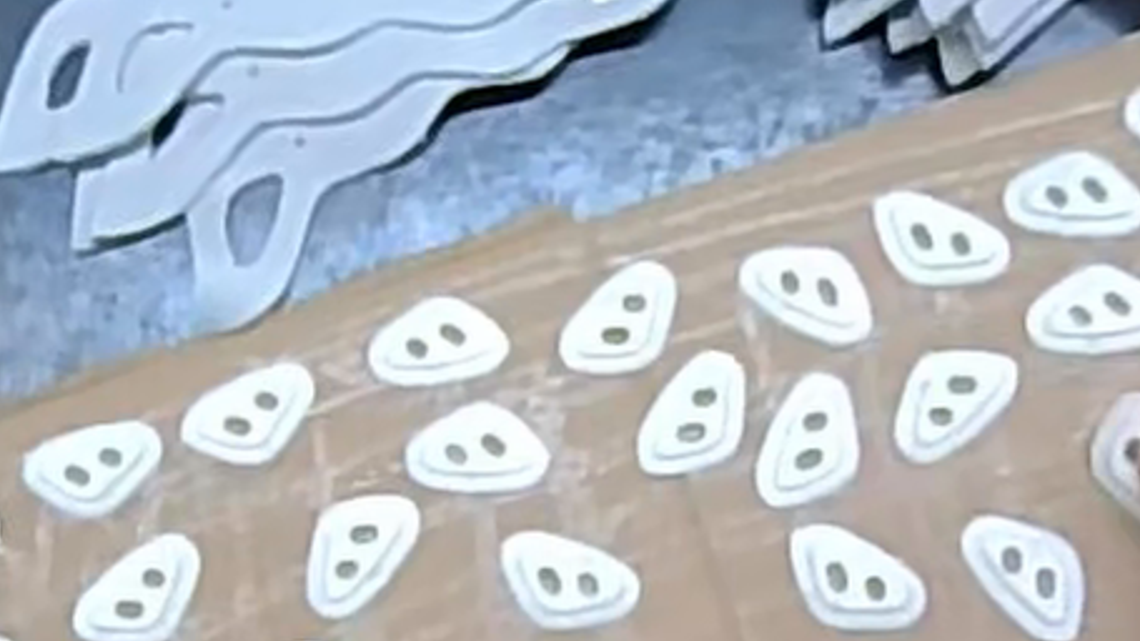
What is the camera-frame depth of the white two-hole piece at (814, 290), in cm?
34.4
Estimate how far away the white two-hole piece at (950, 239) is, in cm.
34.4
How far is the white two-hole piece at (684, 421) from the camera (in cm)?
34.2
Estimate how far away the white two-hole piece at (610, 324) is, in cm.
34.6
